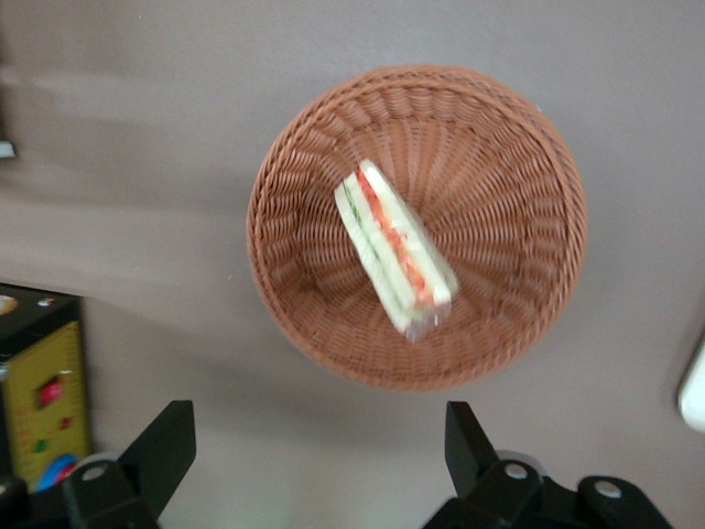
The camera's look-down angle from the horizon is 72°.
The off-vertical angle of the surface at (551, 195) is 30°.
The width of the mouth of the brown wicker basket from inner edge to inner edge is 0.272 meters.
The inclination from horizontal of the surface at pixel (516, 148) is 63°.
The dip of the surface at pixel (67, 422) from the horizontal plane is 90°.
